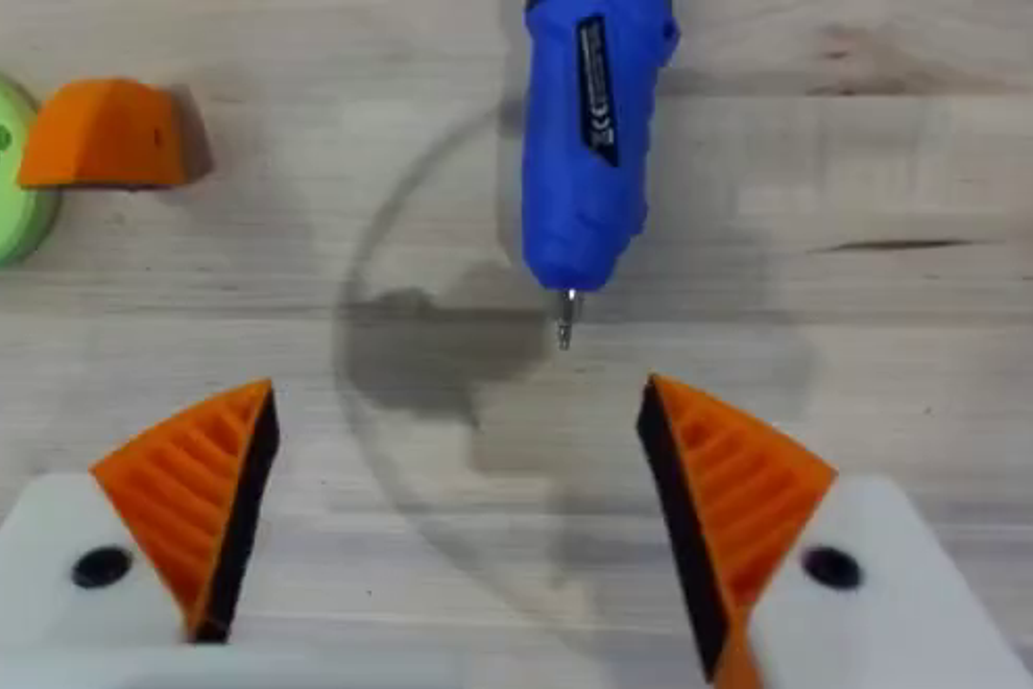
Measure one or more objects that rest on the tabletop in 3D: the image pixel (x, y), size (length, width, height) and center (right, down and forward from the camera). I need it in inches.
- orange plastic part: [117, 132], [1.4, 0.9, 3.5], [-5.7, -3.0, 10.6] in

